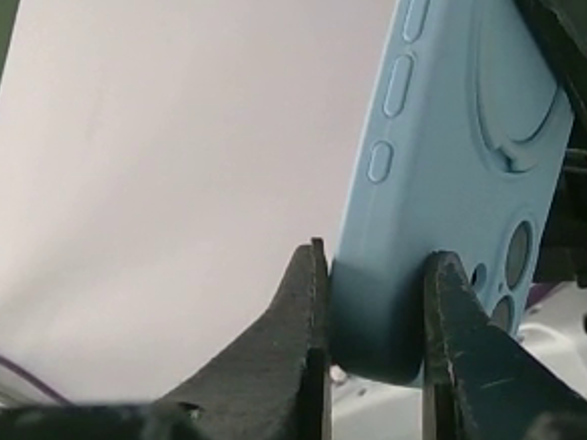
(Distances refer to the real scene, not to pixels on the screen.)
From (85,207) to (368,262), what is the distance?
75.1 centimetres

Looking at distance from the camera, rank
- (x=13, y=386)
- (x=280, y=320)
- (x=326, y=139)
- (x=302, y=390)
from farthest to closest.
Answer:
(x=13, y=386) > (x=326, y=139) > (x=280, y=320) > (x=302, y=390)

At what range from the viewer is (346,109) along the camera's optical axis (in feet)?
2.39

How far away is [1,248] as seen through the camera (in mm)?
905

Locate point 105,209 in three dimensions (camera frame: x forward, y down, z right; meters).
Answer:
(0.846, -0.012, -0.193)

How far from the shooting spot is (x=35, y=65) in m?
0.83

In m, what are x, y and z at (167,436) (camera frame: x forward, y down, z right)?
(0.040, 0.011, -0.006)

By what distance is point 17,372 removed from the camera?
36.95 inches

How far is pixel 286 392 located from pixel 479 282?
0.10 m

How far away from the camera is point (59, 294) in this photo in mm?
893

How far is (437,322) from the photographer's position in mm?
104

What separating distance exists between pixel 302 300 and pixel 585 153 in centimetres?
12.3

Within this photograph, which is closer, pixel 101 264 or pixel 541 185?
pixel 541 185

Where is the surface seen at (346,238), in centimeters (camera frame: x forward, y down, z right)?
(14.0, 0.3, 1.0)

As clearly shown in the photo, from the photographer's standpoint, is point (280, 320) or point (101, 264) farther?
point (101, 264)

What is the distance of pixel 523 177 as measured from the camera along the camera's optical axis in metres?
0.18

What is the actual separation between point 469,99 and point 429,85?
1.6cm

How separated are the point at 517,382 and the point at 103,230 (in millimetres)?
801

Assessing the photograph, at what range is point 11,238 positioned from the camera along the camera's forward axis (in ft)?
2.94

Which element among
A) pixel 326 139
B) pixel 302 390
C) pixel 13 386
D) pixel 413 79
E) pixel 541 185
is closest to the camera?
pixel 302 390

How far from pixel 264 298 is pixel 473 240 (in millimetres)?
651

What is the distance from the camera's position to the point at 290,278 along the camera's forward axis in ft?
0.41

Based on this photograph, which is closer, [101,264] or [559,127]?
[559,127]
